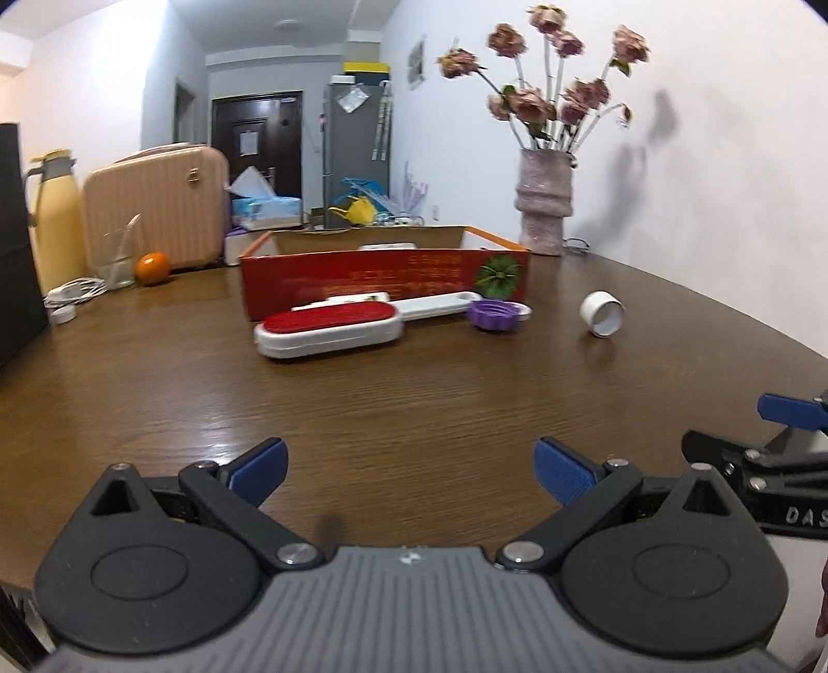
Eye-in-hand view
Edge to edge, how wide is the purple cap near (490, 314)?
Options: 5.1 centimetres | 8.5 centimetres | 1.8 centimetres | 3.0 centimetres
5.1 centimetres

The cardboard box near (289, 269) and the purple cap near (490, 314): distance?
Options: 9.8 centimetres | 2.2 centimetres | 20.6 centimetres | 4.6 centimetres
20.6 centimetres

